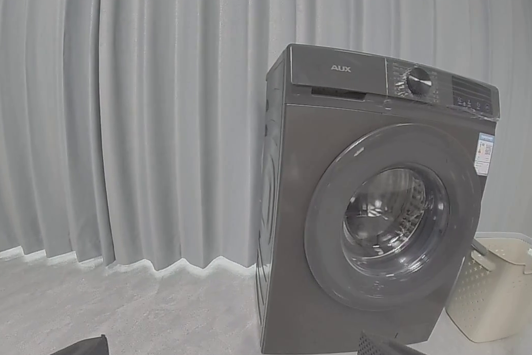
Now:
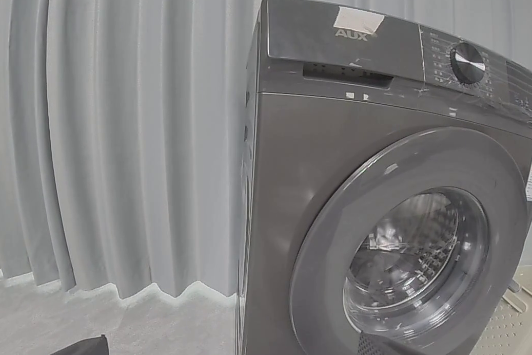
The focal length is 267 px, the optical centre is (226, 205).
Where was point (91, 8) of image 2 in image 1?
[136, 26]
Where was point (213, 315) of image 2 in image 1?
[236, 282]
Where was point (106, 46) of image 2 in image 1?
[151, 59]
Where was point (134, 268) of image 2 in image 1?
[168, 244]
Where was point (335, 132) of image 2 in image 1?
[331, 128]
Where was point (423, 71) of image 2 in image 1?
[386, 89]
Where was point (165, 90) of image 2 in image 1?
[200, 96]
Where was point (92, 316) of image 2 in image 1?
[132, 285]
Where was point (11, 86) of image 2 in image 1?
[64, 88]
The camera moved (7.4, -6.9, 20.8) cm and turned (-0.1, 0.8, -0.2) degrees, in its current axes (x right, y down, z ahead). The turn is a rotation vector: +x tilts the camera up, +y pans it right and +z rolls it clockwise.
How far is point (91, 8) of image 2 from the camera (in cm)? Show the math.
Match in image 1: (136, 26)
Lens distortion: too large to triangulate
Depth by eye ~ 68.5 cm
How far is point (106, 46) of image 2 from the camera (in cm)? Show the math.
Match in image 1: (151, 59)
Lens distortion: too large to triangulate
Depth by eye ~ 71.6 cm
